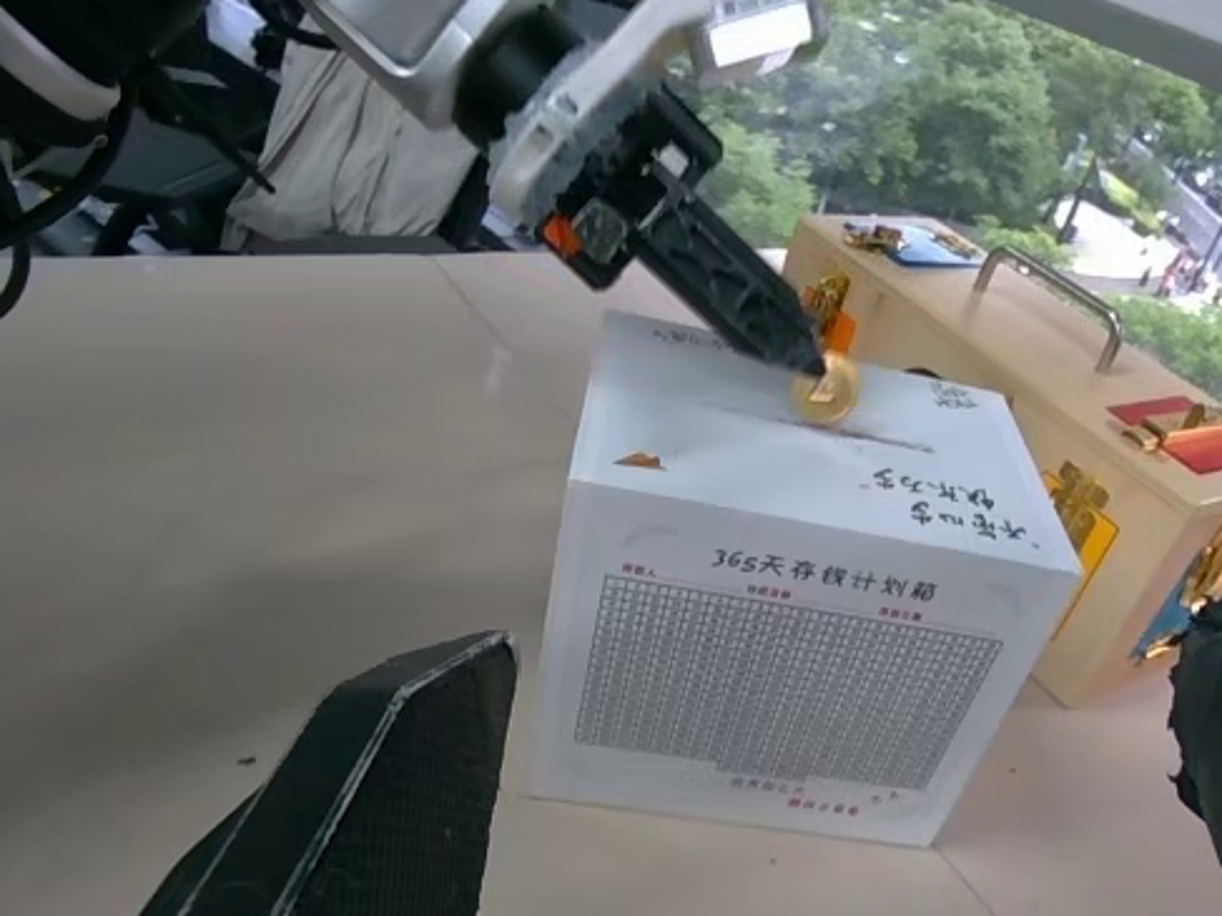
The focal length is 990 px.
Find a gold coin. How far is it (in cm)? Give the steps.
Location: (821, 400)
Edges: (791, 388), (856, 388)
Size in pixels = 856 - 791 = 65 px
True size: about 2.3 cm
Distance from the camera = focal length * true size / size in pixels = 990 * 2.3 / 65 = 35.0 cm
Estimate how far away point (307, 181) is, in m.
1.064
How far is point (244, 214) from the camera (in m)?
1.075
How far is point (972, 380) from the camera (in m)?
0.472
